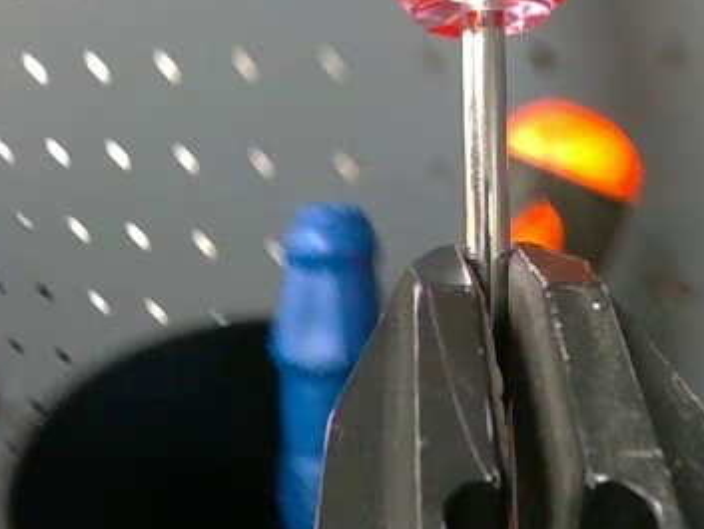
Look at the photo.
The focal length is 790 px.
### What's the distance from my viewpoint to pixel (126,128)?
21.7 cm.

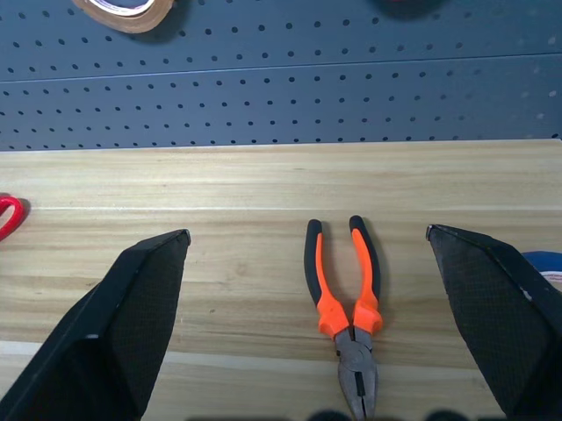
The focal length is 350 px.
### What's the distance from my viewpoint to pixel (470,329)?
8.1 cm.

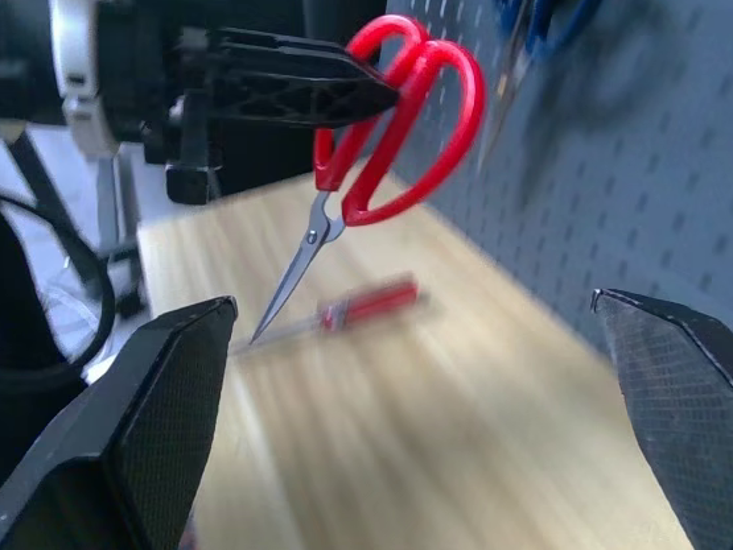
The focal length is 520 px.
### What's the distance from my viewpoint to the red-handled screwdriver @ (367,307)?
41.2 cm.

